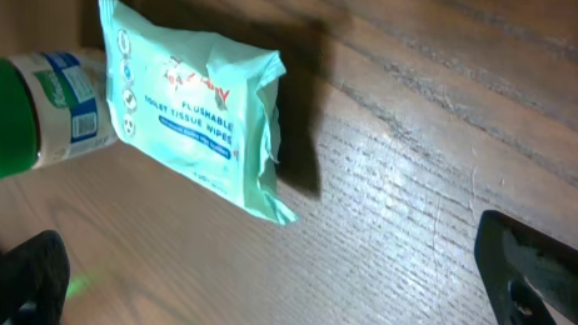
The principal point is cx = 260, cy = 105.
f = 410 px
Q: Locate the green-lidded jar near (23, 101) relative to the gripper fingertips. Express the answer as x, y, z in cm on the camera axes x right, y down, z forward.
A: -12.1, -3.7, 11.1
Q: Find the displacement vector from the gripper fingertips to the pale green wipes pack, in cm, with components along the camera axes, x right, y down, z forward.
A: -2.9, -4.6, 8.1
